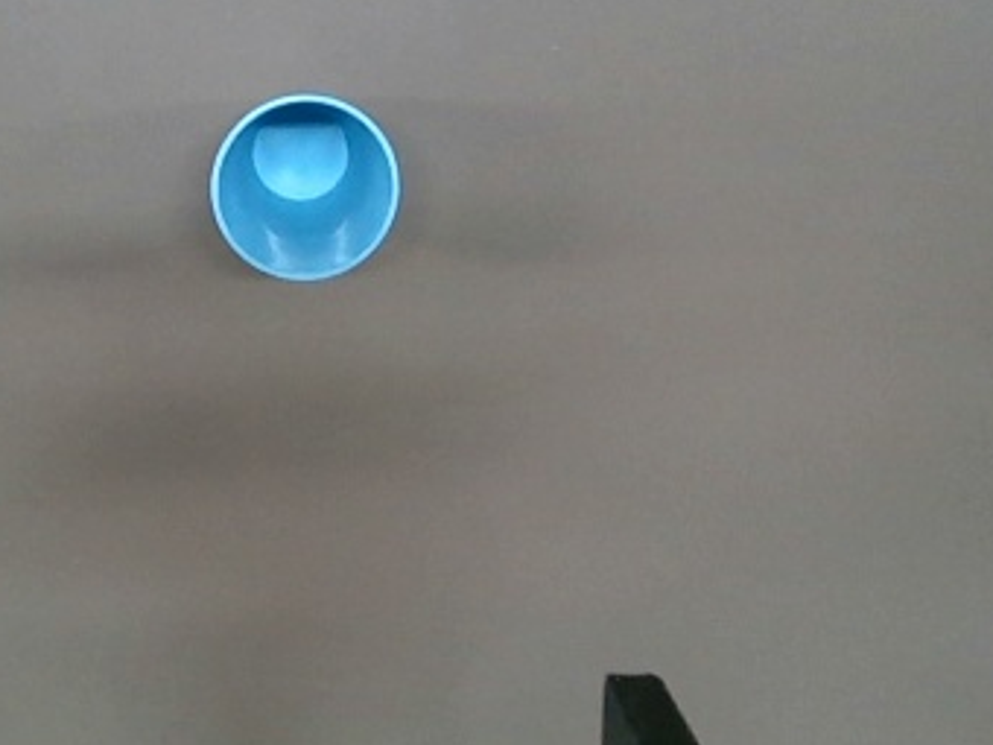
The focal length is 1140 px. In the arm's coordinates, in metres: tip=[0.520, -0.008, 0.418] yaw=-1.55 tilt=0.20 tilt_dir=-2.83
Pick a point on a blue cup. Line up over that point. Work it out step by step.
Blue cup: pixel (308, 173)
Where the gripper would land: (274, 167)
Error right in the image ≈ 0.017 m
Error up in the image ≈ -0.004 m
Image right, in the arm's axes = (cos(yaw), sin(yaw)) = (cos(-1.55), sin(-1.55)) = (0.021, -1.000)
Image up, in the arm's axes = (-sin(yaw), cos(yaw)) = (1.000, 0.021)
Move = error right × image right + error up × image up = 0.017 × (0.021, -1.000) + (-0.004) × (1.000, 0.021) = (-0.004, -0.017) m
New position = tip + move = (0.520, -0.008) + (-0.004, -0.017) = (0.516, -0.025) m
Distance to move = √((-0.004)² + (-0.017)²) = 0.017 m
Lined up before the move (within 0.02 m)? 0.017 < 0.02, so yes
